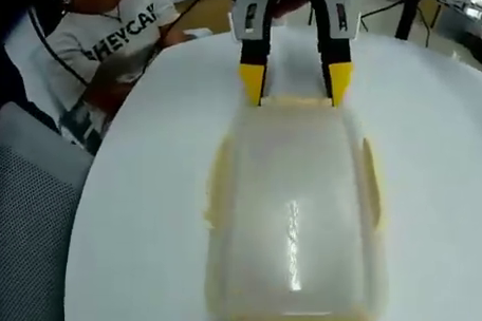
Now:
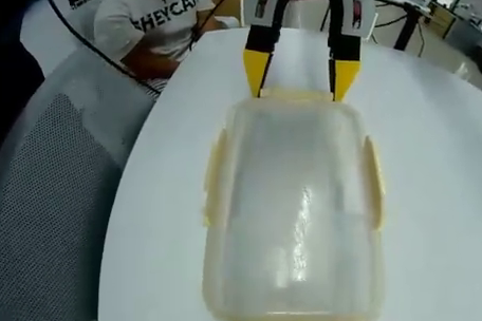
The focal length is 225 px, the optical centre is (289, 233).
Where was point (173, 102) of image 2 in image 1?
[109, 162]
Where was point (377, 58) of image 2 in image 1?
[386, 53]
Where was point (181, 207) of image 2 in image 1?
out of view
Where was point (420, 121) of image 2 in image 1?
[462, 144]
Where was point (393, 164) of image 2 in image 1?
[442, 235]
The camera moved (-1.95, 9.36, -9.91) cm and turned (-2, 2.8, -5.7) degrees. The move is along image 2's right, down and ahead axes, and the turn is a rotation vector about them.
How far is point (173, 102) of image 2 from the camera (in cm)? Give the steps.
Match in image 1: (109, 162)
Lens distortion: too large to triangulate
Estimated depth ≈ 25.9 cm
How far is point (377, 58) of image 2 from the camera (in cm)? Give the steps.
Match in image 1: (386, 53)
Lens distortion: too large to triangulate
Estimated depth ≈ 33.3 cm
